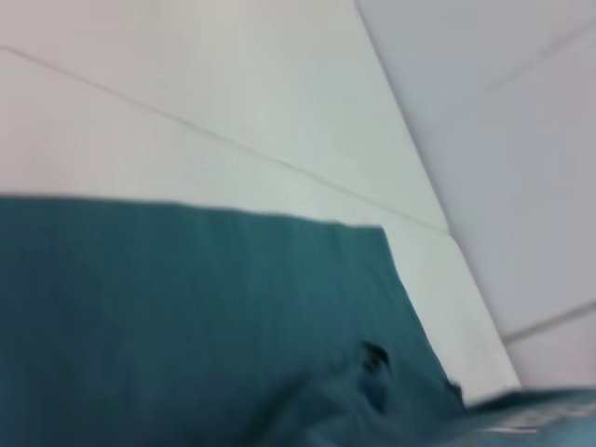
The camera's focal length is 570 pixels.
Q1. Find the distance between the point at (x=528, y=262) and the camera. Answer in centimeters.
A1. 89.2

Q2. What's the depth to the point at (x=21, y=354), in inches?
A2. 10.8

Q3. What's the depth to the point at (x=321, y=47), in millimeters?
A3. 864

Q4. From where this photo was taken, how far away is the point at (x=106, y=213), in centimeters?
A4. 36.2

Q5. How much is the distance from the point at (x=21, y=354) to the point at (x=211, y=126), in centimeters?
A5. 29.0

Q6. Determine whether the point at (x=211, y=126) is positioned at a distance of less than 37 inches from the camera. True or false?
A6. True.

